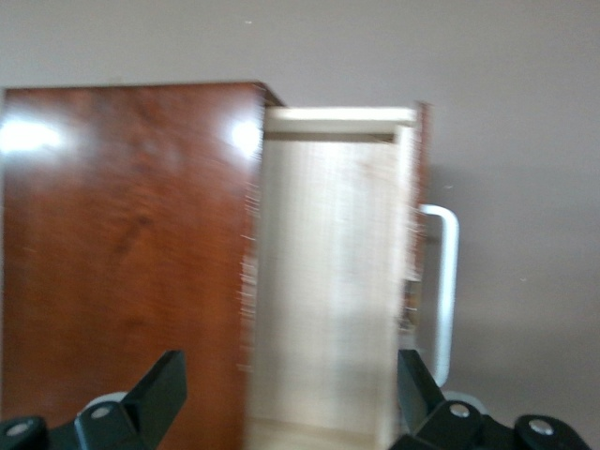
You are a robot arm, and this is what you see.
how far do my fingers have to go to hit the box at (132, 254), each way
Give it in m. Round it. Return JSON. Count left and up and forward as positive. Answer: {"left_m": 0.14, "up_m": 0.03, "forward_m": 0.15}
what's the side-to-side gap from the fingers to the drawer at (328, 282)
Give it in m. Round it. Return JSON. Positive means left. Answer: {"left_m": -0.03}
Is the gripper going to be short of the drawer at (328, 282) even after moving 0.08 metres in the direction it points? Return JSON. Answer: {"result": true}
